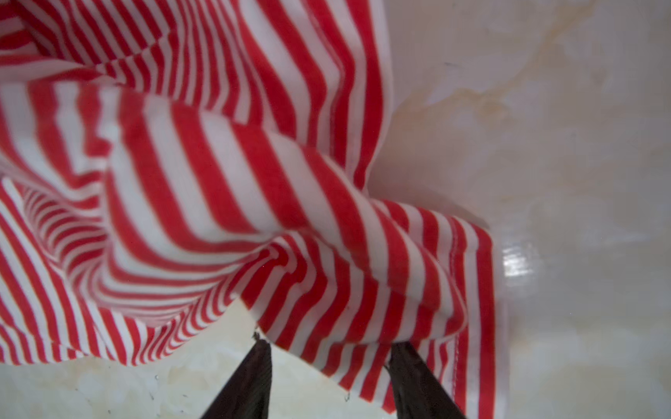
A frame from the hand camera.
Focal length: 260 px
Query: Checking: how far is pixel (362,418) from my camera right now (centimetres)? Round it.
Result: 13 centimetres
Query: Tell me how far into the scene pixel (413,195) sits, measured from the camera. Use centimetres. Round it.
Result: 10 centimetres
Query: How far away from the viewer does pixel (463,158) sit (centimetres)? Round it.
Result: 9 centimetres
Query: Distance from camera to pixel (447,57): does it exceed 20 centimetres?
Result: nope
